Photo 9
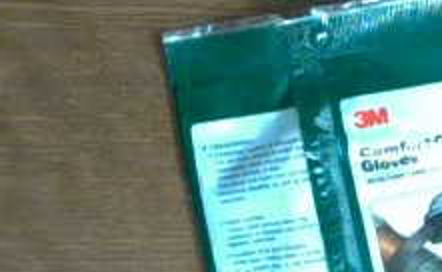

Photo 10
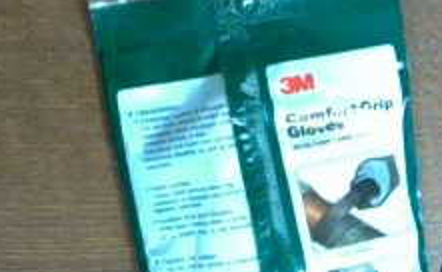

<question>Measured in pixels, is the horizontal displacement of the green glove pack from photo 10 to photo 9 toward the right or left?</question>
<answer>Right.</answer>
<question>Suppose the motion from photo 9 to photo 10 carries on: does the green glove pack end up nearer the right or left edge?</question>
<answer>Left.</answer>
